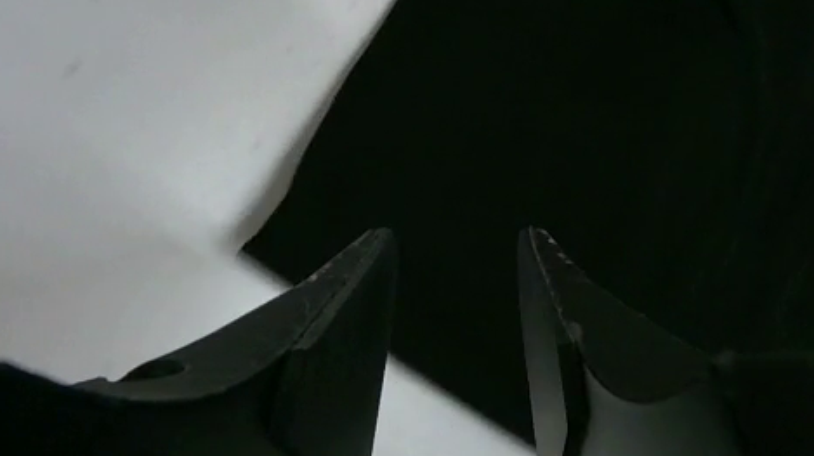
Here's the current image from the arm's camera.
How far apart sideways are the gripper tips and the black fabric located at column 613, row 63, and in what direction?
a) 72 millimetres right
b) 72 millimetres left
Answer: a
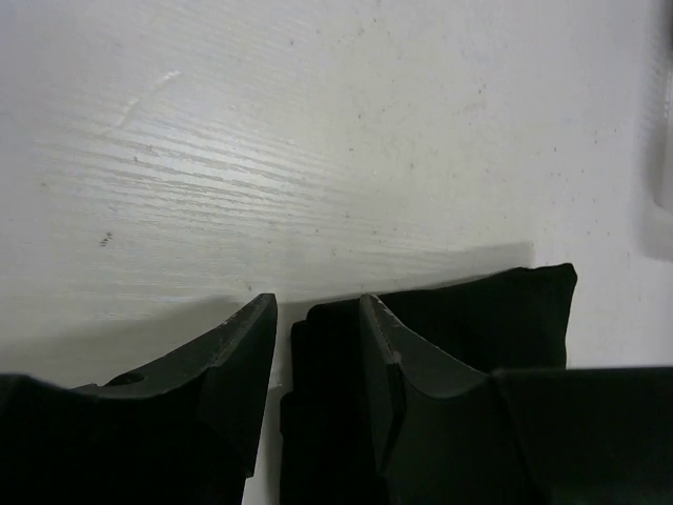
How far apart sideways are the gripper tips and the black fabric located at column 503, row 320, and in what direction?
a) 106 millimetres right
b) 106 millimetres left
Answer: a
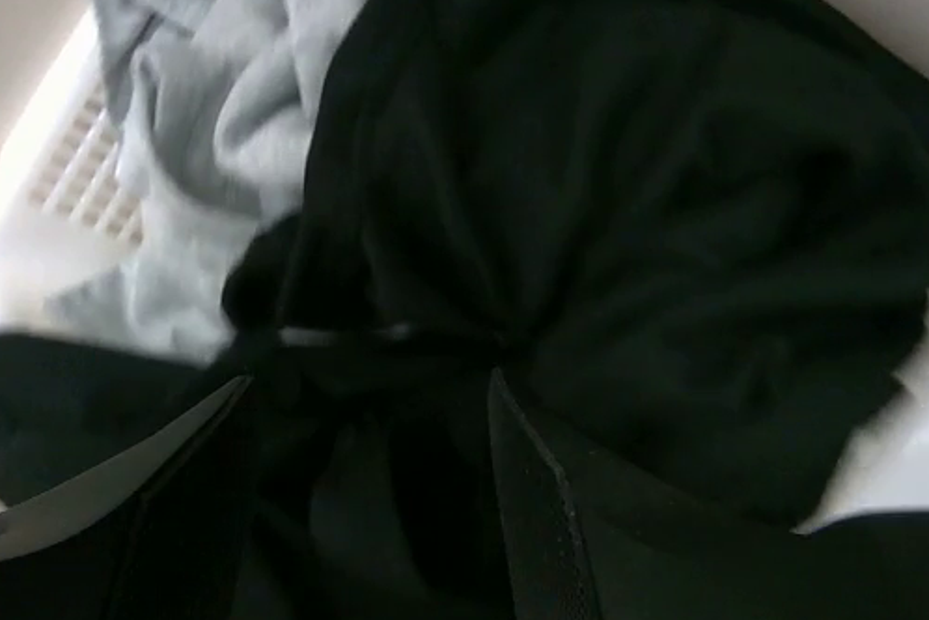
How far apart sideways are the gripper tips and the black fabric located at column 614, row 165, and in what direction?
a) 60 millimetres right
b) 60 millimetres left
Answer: a
